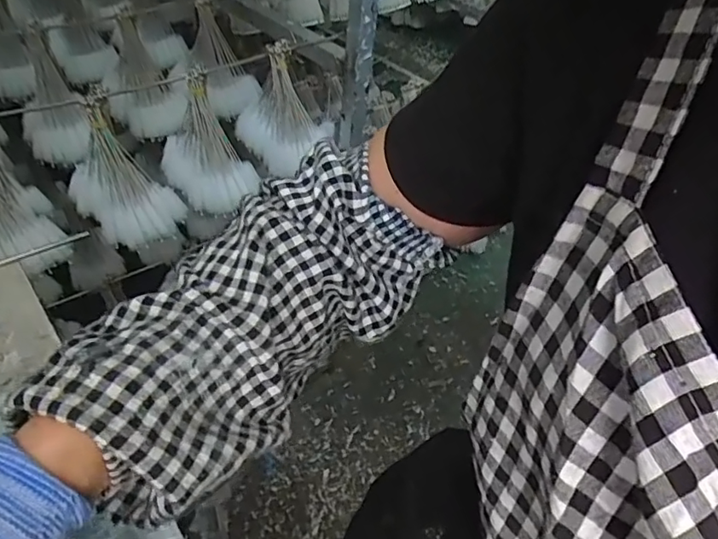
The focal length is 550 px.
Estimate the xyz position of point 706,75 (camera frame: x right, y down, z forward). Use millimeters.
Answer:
(115, -64, 183)

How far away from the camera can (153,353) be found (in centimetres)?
25.7

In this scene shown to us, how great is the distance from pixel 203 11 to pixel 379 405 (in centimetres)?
85.6

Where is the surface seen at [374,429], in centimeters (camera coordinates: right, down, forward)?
(3.4, 34.7, 120.1)

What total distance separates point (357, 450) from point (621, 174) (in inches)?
41.19

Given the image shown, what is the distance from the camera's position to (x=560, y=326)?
22.3 centimetres

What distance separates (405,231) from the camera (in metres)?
0.337

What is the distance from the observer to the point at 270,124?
91.3 centimetres

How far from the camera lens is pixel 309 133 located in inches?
35.41

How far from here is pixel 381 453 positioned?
1.159m

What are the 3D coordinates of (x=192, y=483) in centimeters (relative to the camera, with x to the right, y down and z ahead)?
(-7.3, 9.4, 24.3)

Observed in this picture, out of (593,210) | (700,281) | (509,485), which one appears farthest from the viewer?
(509,485)

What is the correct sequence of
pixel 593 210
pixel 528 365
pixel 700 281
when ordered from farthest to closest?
1. pixel 528 365
2. pixel 593 210
3. pixel 700 281

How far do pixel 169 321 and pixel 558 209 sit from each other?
193 mm

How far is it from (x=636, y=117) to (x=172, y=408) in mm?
227

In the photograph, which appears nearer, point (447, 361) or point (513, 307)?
point (513, 307)

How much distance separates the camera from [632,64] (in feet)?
0.682

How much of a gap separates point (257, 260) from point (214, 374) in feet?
0.208

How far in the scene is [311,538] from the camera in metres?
1.019

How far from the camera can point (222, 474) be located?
0.257 metres

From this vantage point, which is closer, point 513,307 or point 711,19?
point 711,19

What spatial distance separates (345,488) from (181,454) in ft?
3.034
